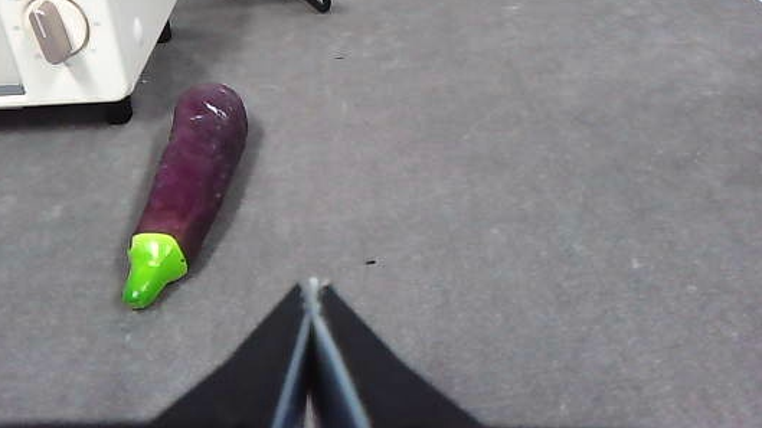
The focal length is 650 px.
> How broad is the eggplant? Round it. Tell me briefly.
The physical width of the eggplant comes out to 3 cm.
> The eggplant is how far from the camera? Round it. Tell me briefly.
The camera is separated from the eggplant by 34 cm.
